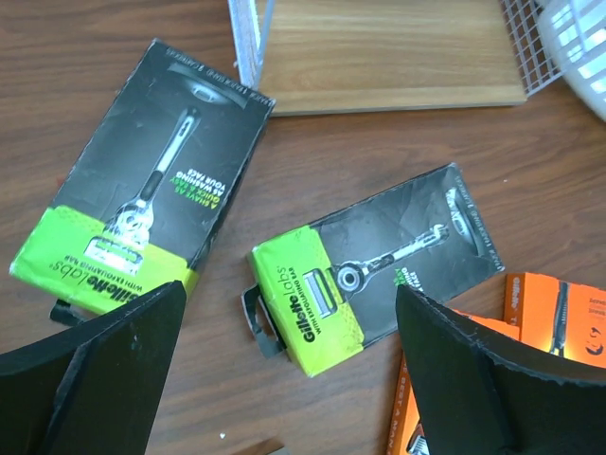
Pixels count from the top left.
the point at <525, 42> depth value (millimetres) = 415
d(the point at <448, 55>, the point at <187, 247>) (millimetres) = 319
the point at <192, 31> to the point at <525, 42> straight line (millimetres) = 362
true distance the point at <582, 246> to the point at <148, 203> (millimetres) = 428
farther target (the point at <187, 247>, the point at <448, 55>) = point at <448, 55>
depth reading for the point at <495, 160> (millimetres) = 381
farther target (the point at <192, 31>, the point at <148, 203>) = point at <192, 31>
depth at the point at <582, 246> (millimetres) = 392
